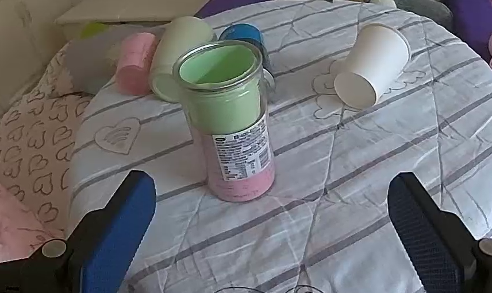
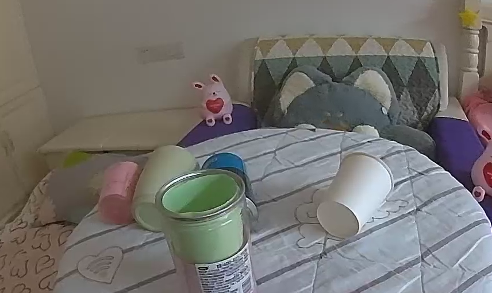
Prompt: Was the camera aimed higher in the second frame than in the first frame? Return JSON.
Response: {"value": "yes"}

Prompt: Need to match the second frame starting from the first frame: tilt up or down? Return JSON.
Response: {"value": "up"}

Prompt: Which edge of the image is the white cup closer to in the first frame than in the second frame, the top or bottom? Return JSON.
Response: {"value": "top"}

